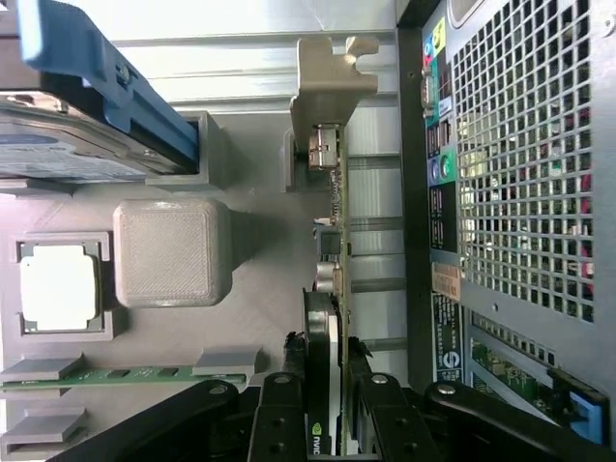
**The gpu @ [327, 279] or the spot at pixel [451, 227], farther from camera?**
the spot at pixel [451, 227]

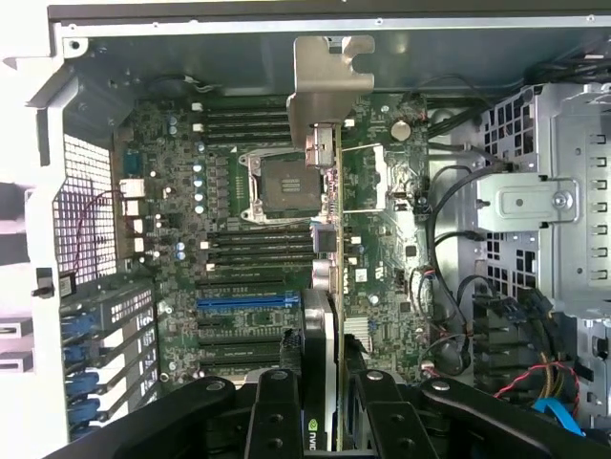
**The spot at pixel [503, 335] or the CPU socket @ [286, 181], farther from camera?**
the CPU socket @ [286, 181]

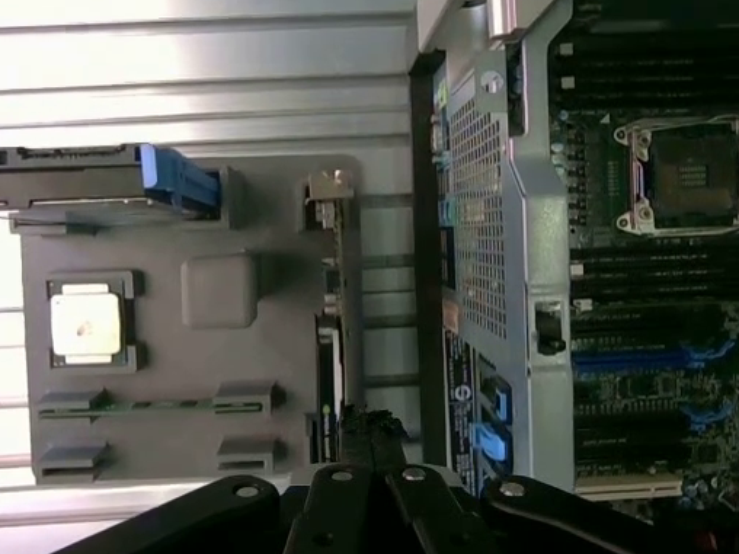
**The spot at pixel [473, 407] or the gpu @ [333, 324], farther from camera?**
the spot at pixel [473, 407]

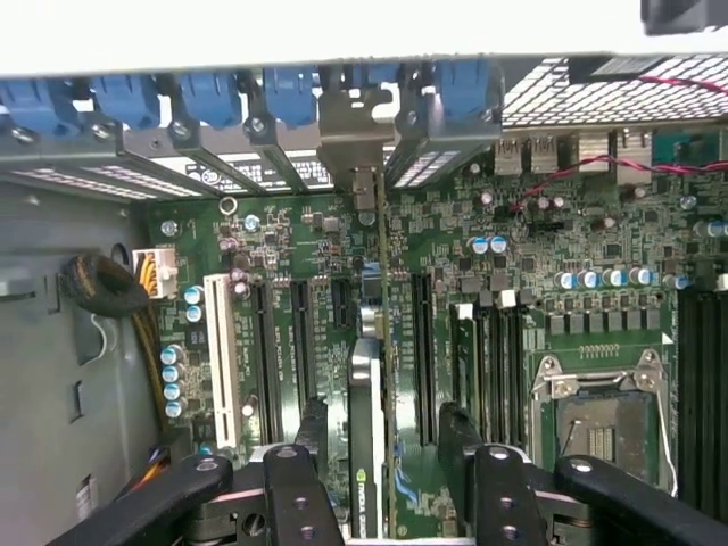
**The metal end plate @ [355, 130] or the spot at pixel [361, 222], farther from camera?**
the spot at pixel [361, 222]

